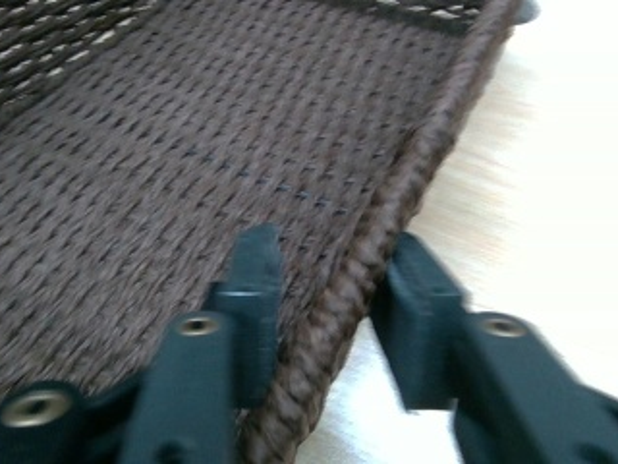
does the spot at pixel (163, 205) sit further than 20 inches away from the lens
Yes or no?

no

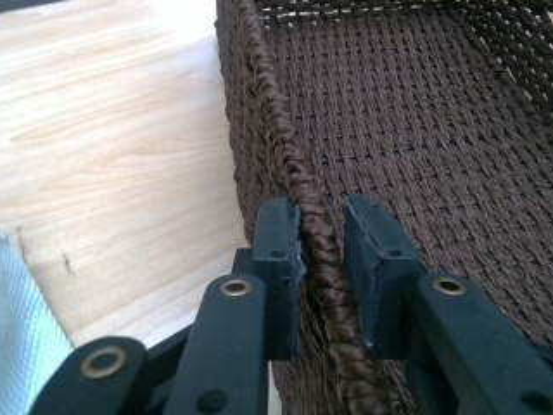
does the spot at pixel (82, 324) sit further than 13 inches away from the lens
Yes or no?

no

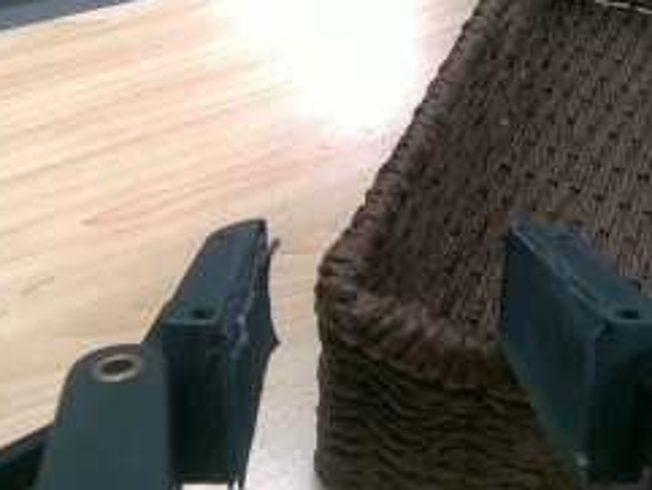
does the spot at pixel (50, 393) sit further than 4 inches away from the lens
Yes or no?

yes

